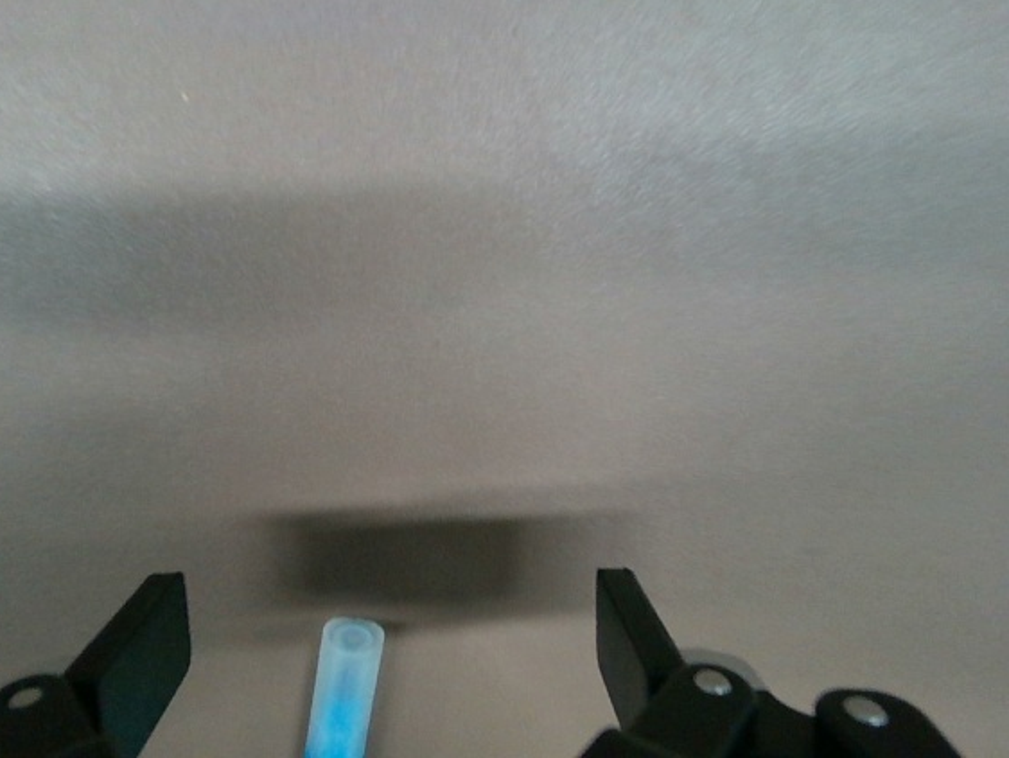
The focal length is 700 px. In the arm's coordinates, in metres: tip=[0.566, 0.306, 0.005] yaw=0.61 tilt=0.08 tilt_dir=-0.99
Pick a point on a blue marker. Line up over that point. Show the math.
Blue marker: pixel (345, 678)
Where the gripper would land: (395, 561)
Offset right in the picture ≈ -0.013 m
Offset up in the picture ≈ -0.029 m
Picture right, in the arm's axes = (cos(yaw), sin(yaw)) = (cos(0.61), sin(0.61)) = (0.820, 0.573)
Picture up, in the arm's axes = (-sin(yaw), cos(yaw)) = (-0.573, 0.820)
Move = offset right × picture right + offset up × picture up = -0.013 × (0.820, 0.573) + (-0.029) × (-0.573, 0.820) = (0.006, -0.031) m
New position = tip + move = (0.566, 0.306) + (0.006, -0.031) = (0.572, 0.275) m
Distance to move = √(0.006² + (-0.031)²) = 0.032 m
Lined up before the move (within 0.02 m)? 0.032 ≥ 0.02, so no
